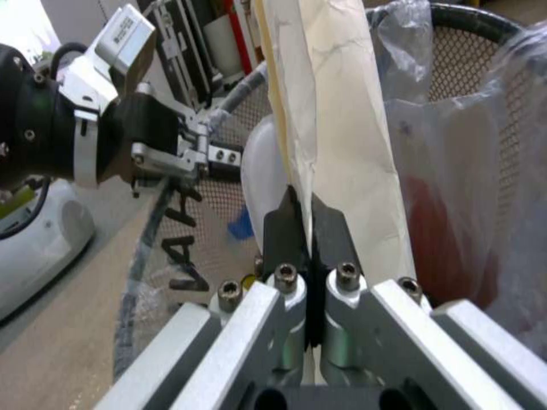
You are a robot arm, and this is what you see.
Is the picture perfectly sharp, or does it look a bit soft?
It looks a bit soft and slightly grainy rather than perfectly sharp.
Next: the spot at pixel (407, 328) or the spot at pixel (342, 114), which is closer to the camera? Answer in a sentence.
I'd say the spot at pixel (407, 328).
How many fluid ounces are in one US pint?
There are 16 US fluid ounces in one US pint.
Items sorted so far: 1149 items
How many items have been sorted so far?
1149 items have been sorted so far.
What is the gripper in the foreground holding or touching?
A cream, paper-like item
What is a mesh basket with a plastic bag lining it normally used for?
It is normally used for collecting rubbish.
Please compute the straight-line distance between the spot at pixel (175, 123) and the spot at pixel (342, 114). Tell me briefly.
Roughly 12.0 cm in a straight line.
